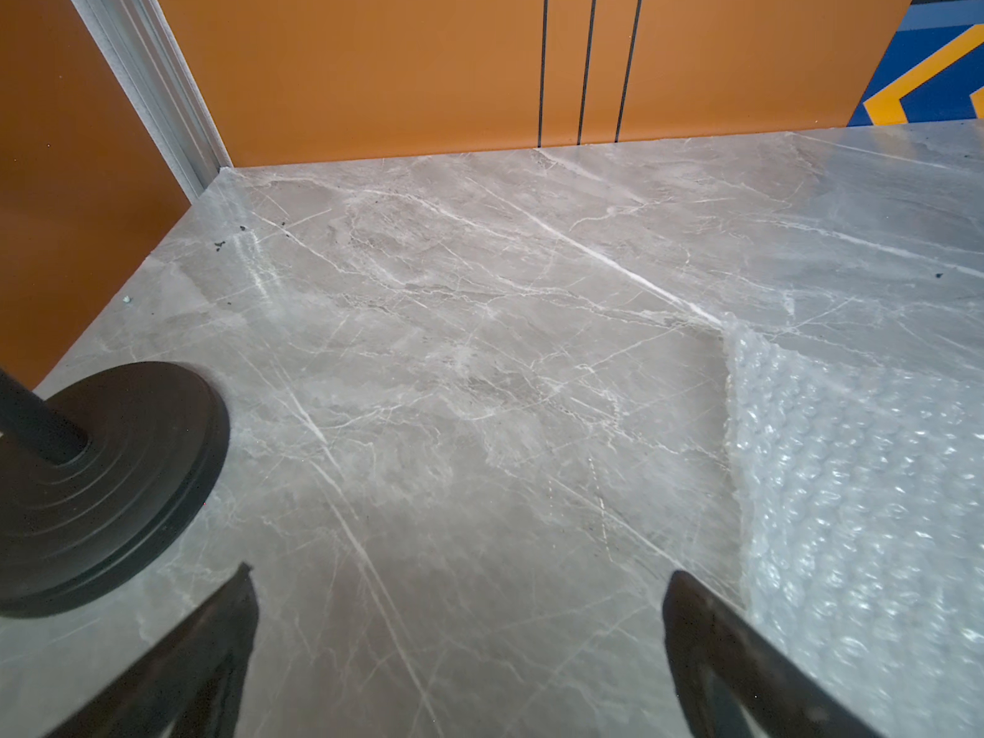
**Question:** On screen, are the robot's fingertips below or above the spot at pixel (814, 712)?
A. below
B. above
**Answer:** B

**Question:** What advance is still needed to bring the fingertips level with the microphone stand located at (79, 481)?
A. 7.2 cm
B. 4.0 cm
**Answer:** A

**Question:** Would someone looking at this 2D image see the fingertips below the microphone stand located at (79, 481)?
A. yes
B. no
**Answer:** A

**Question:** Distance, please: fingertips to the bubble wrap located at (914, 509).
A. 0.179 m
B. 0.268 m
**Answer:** A

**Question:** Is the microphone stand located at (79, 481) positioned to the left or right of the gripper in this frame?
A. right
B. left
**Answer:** B

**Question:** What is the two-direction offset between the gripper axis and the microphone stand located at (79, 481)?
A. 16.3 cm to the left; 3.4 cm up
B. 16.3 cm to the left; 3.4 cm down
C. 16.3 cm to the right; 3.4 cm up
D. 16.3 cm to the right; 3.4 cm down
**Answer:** B

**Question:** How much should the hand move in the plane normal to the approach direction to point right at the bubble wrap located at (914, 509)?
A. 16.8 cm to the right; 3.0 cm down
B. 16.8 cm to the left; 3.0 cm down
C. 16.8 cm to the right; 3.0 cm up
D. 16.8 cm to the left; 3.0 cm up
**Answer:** A

